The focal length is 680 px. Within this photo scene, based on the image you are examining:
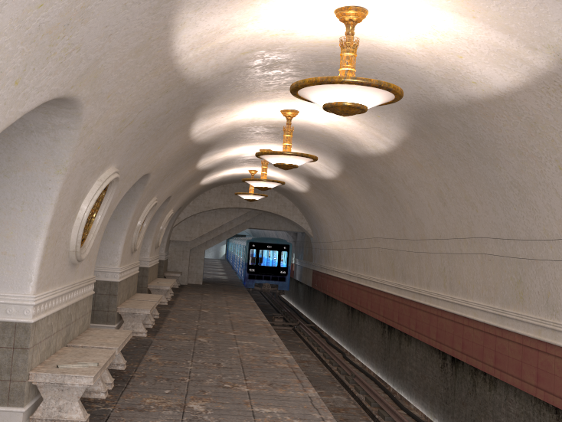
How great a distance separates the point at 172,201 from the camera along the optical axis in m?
18.3

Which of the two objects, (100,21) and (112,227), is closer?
(100,21)

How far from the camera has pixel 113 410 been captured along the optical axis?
720cm

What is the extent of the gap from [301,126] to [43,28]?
343 inches

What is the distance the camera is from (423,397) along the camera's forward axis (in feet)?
41.3

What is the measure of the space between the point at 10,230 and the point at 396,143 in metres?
6.12

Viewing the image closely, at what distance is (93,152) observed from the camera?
6623 mm

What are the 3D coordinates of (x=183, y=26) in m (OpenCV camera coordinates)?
(-0.78, -1.48, 5.38)

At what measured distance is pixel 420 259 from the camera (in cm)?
1272

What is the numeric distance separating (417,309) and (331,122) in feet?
13.6

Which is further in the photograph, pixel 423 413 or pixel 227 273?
pixel 227 273

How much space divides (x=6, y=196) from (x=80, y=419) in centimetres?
221

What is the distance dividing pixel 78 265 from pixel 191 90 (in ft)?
8.50

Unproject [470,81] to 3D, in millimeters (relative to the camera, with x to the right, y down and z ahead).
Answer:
(1932, -1322, 6961)

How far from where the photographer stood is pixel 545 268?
8017mm

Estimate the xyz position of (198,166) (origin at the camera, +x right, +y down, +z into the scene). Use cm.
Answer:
(-191, -103, 1566)

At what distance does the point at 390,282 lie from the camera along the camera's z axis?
1486 cm

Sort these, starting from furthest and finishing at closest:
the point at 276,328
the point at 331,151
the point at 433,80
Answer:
the point at 276,328
the point at 331,151
the point at 433,80

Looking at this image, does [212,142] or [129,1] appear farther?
[212,142]

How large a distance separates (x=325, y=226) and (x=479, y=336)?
1222 cm

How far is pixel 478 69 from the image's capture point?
6.61 metres

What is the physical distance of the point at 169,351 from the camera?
1104cm

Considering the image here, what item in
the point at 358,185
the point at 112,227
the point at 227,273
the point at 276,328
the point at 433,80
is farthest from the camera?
the point at 227,273
